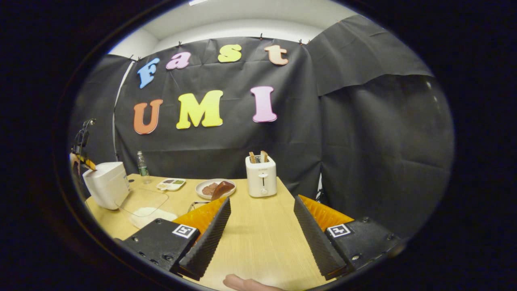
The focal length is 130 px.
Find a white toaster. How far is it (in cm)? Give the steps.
Pixel: (261, 171)
Edges: (247, 177), (276, 175)
Size in pixels = sqrt((276 - 247)**2 + (177 - 175)**2) = 29 px
True size ~ 11.7 cm
Depth = focal length * true size / size in pixels = 130 * 11.7 / 29 = 52.4 cm
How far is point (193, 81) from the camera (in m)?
0.769
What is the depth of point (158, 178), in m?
0.639
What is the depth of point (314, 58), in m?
0.774
